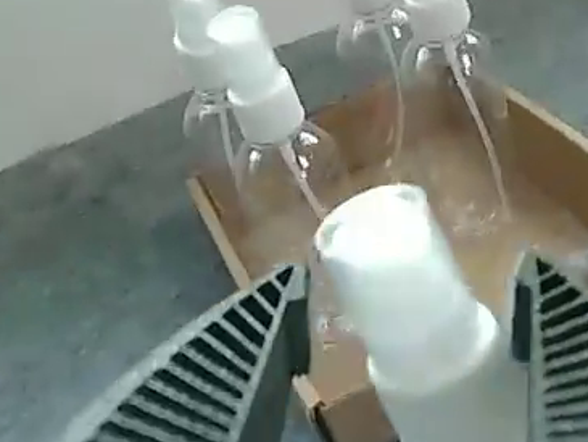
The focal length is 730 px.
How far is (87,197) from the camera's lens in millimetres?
434

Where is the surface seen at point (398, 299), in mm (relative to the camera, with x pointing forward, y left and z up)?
(109, -16, -12)

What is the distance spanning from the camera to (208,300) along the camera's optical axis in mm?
346

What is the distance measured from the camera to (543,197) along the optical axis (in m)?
0.334

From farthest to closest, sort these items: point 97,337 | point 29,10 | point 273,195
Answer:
point 29,10
point 97,337
point 273,195

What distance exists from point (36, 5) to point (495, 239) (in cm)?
29.6

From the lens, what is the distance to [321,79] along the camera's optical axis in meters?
0.457

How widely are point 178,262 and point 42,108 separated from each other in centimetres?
16.8

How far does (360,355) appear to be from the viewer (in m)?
0.299

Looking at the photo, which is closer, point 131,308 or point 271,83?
point 271,83

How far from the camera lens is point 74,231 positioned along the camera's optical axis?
1.353 feet

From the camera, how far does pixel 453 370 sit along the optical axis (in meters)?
0.112

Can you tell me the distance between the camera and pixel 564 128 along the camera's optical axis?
0.306 metres

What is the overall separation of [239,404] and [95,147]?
399mm

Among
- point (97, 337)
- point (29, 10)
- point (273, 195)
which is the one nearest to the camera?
point (273, 195)

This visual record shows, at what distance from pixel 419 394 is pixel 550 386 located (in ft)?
0.087

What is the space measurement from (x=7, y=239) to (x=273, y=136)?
9.29 inches

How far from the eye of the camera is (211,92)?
28.3 cm

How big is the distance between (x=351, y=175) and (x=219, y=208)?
7.3 cm

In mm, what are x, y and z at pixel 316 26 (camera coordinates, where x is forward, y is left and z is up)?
(499, -15, 135)

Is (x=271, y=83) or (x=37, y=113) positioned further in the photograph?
(x=37, y=113)

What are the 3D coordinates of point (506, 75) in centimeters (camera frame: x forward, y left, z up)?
(41.4, -12.5, 8.5)

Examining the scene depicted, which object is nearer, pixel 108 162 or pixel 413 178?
pixel 413 178
